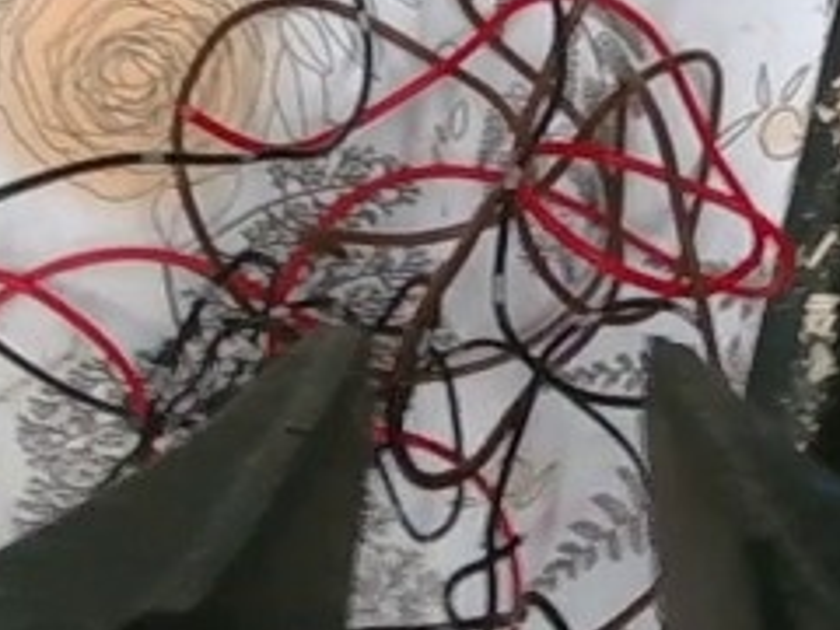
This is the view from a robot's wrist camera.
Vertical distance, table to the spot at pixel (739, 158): 0 mm
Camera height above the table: 208 mm
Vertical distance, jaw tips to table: 70 mm
